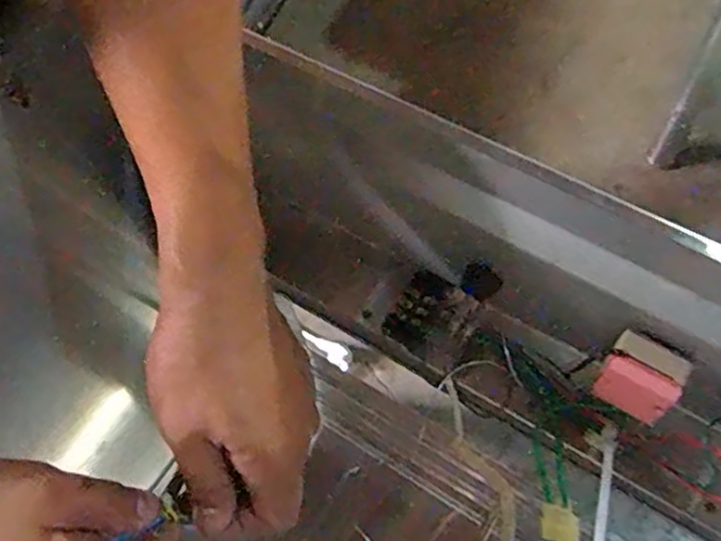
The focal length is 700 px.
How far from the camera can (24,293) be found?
834 millimetres

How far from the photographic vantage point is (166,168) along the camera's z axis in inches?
11.40

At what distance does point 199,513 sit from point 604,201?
0.242 meters

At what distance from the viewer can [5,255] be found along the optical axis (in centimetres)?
83.2

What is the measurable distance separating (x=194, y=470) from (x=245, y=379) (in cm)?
5.6

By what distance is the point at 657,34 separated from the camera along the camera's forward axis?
1.390m

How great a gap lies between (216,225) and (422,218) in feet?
0.435

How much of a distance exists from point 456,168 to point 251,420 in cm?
16.0

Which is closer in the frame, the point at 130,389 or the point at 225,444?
the point at 225,444

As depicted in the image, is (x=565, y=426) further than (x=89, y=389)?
No

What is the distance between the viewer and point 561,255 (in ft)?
1.128

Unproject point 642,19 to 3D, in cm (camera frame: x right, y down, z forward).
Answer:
(57.4, -51.0, 141.4)

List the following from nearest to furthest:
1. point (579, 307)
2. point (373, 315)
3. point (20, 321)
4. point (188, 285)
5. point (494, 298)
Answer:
point (188, 285) < point (579, 307) < point (494, 298) < point (373, 315) < point (20, 321)

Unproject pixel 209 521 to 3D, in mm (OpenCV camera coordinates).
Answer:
(-76, 125, 348)

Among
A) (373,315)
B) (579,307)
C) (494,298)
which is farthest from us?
(373,315)

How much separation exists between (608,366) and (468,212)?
0.104 metres

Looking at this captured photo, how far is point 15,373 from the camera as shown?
80.9 centimetres

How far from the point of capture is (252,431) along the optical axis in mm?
312

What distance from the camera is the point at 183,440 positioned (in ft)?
1.045

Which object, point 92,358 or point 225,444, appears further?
point 92,358

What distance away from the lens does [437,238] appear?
0.399m

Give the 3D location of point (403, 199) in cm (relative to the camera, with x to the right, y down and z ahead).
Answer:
(2.4, -4.0, 38.4)

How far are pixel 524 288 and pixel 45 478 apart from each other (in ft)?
0.851
